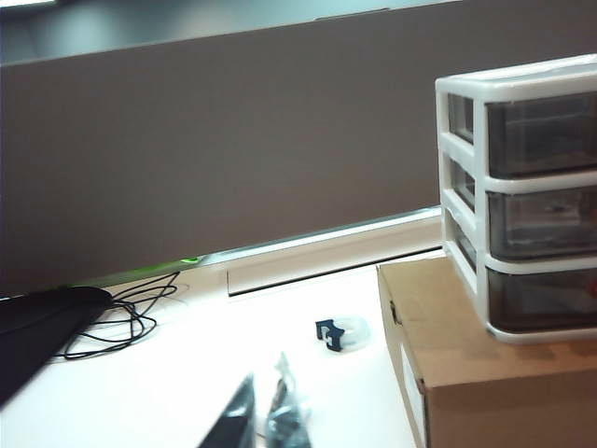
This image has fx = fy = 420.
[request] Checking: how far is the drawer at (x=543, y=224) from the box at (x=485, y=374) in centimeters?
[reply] 9.2 centimetres
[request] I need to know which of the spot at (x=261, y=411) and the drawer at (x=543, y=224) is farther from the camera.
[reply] The spot at (x=261, y=411)
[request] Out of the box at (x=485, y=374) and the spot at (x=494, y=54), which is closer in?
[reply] The box at (x=485, y=374)
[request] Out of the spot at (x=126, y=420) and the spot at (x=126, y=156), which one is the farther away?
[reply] The spot at (x=126, y=156)
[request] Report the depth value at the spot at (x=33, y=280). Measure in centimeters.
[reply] 68.2 centimetres
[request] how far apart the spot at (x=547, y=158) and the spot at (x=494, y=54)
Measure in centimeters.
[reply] 52.4 centimetres
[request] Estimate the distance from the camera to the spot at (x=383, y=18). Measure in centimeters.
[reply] 63.1 centimetres
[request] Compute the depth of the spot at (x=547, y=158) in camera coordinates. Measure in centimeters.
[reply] 23.0 centimetres
